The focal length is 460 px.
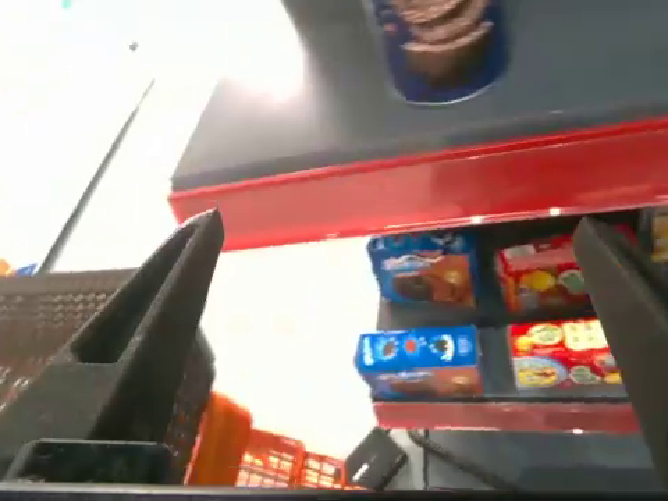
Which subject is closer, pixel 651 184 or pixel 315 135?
pixel 651 184

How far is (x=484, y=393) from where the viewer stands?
51.9cm

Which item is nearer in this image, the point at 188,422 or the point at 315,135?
the point at 315,135

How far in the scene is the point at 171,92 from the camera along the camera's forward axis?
2.195m

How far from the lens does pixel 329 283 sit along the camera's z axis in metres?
1.409

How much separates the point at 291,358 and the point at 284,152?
3.606 ft

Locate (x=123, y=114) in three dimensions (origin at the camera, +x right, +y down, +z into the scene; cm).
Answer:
(-95.8, -62.0, 213.7)

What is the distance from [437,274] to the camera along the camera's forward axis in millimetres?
586

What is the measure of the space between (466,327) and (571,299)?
15.6cm

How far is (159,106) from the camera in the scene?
2.144 metres

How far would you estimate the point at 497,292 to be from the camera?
1.946 ft

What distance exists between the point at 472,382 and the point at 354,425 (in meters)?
0.687

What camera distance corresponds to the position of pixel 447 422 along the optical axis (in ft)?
1.840

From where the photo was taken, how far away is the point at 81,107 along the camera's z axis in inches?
88.57

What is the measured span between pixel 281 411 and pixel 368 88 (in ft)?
3.560

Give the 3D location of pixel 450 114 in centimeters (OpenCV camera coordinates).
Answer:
(6.0, -7.0, 23.2)

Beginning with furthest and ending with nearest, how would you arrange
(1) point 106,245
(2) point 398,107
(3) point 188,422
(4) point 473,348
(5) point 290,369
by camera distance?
(1) point 106,245
(5) point 290,369
(4) point 473,348
(3) point 188,422
(2) point 398,107

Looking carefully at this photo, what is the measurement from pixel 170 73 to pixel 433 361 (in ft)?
7.429

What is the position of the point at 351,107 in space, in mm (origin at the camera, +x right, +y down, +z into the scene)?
(11, -83, 265)

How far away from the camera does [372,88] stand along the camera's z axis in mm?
270

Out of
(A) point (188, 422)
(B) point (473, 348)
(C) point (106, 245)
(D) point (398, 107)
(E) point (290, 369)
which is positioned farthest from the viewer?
(C) point (106, 245)

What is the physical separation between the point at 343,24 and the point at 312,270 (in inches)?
45.05

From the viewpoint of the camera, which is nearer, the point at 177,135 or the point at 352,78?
the point at 352,78
